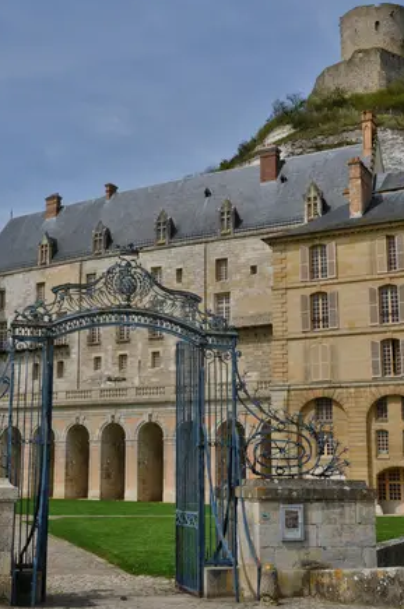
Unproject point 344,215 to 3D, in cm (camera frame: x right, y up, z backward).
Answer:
(583, 363, -3566)

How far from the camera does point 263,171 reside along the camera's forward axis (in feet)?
159

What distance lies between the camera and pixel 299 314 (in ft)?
113

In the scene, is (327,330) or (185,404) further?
(327,330)

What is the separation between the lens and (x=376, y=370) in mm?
32941

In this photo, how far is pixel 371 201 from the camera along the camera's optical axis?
35816mm

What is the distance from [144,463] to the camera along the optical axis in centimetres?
3996

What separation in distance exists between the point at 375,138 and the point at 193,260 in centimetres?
1148

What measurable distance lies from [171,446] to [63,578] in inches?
1036

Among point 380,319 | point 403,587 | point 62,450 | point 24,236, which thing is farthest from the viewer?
point 24,236

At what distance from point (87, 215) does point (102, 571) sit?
42568mm

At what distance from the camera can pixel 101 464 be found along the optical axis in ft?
132

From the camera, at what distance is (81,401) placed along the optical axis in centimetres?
4096

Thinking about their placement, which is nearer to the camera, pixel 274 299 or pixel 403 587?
pixel 403 587

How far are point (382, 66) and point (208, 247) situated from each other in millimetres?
35835

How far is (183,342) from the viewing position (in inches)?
459

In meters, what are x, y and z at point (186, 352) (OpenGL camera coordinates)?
(-0.20, -0.64, -11.52)

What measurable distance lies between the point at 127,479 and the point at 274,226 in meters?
15.2

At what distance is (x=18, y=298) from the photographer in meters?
53.0

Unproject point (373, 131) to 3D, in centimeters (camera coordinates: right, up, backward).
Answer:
(877, 882, -4451)

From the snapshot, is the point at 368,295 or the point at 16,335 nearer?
the point at 16,335

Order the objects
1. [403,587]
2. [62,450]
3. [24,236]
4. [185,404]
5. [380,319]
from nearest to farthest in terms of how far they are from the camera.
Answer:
[403,587], [185,404], [380,319], [62,450], [24,236]

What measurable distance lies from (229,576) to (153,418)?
2921cm
